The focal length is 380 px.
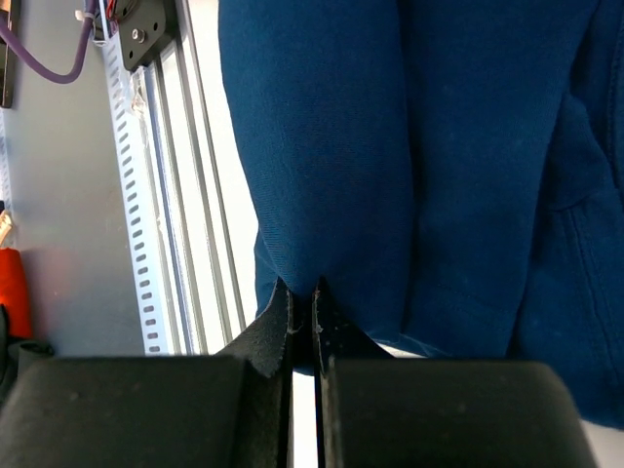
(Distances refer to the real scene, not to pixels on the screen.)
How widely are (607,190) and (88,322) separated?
0.440 metres

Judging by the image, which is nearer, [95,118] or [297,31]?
[297,31]

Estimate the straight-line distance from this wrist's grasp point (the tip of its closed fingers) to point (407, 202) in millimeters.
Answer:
53

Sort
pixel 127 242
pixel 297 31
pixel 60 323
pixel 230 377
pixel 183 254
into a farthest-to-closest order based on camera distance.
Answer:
pixel 60 323
pixel 127 242
pixel 183 254
pixel 297 31
pixel 230 377

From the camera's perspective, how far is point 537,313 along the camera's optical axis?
14.9cm

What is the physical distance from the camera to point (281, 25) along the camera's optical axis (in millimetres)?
125

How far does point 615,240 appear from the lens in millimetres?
133

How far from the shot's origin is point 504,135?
148 millimetres

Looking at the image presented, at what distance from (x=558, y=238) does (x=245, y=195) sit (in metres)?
0.172

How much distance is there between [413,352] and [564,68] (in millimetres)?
128

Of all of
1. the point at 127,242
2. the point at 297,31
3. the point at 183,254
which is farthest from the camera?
the point at 127,242

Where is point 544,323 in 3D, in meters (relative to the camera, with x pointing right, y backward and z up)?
(0.092, -0.148, -0.034)

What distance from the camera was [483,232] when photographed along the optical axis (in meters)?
0.156

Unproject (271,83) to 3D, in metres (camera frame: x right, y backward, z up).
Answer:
(-0.013, -0.125, 0.050)

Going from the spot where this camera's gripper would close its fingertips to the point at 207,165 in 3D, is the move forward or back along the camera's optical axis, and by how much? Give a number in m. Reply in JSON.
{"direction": "forward", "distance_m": 0.120}

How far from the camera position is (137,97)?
1.042ft

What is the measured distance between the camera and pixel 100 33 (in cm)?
36.3

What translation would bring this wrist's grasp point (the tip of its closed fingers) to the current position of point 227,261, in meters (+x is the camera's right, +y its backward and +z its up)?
(-0.054, -0.107, 0.003)

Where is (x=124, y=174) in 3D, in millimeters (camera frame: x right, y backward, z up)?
(-166, -339, 55)

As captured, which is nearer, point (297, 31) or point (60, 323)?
point (297, 31)

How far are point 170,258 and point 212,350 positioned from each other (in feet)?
0.263

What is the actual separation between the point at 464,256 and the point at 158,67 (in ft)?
0.910

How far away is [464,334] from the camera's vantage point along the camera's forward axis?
162 mm

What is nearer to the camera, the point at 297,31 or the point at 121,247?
the point at 297,31

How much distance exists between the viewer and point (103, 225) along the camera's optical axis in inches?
14.41

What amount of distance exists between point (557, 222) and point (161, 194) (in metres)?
0.265

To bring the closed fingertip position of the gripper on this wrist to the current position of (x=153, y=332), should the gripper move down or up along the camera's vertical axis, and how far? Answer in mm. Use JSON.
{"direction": "down", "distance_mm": 60}
